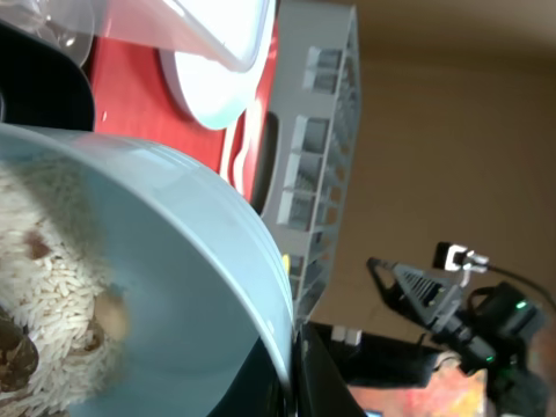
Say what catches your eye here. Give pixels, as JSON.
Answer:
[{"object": "bowl", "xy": [163, 232]}]

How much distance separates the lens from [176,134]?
1.035 ft

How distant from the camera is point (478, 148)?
0.97 meters

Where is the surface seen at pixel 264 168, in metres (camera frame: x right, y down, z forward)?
(-0.018, -0.054, 0.514)

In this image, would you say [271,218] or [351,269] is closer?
[271,218]

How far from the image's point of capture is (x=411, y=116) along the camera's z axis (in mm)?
1010

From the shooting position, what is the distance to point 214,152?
390 mm

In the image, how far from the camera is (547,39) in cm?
73.6

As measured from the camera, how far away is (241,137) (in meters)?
0.44

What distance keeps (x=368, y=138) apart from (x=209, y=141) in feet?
2.46

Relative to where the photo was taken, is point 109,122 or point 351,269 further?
point 351,269

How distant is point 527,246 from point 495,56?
49.3 centimetres

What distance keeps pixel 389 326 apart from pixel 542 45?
2.553 feet

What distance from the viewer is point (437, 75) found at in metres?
0.99

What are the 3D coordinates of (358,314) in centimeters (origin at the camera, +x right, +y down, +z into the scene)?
(23.4, 30.6, 107.7)

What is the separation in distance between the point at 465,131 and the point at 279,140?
697 millimetres

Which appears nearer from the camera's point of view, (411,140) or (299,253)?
(299,253)

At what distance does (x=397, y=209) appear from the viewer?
3.390ft
